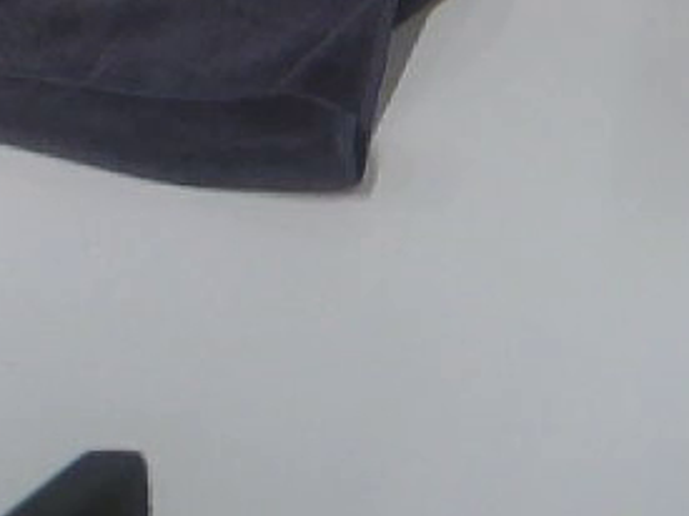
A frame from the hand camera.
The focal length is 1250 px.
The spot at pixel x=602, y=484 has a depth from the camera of 38.7 centimeters.
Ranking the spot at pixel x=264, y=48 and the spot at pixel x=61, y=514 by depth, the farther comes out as the spot at pixel x=264, y=48.
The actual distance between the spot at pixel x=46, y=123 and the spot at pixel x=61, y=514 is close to 38.9 centimeters.
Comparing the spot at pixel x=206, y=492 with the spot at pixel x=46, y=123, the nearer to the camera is the spot at pixel x=206, y=492.
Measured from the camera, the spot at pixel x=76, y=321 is 42.8 centimeters away.
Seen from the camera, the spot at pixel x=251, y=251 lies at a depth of 44.2 centimeters.
